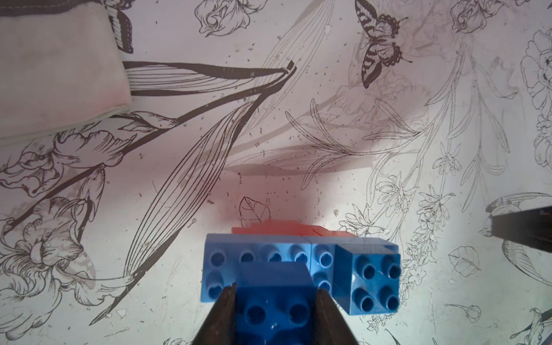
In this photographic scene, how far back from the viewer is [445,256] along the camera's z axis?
249mm

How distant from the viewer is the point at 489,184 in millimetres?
266

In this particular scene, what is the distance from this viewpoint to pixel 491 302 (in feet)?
0.86

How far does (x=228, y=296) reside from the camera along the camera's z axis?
0.08 m

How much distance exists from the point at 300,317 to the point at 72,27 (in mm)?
249

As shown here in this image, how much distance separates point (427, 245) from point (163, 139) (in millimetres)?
292

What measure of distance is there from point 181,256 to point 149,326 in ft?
0.20

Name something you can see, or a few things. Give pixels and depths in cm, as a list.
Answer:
- folded white cloth (40, 69): 16.8 cm

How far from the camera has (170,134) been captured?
19.1 cm

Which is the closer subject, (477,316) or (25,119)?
(25,119)

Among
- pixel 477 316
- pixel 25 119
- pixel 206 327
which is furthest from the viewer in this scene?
pixel 477 316

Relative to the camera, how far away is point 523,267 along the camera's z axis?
27.4 centimetres

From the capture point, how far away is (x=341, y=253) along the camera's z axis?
12.8 centimetres

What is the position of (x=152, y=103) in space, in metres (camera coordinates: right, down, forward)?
(-0.106, -0.055, 0.189)

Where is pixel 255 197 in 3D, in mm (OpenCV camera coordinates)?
(-19, 22, 206)

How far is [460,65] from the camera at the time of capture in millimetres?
261

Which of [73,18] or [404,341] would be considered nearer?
[73,18]

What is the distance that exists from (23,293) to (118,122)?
143 mm
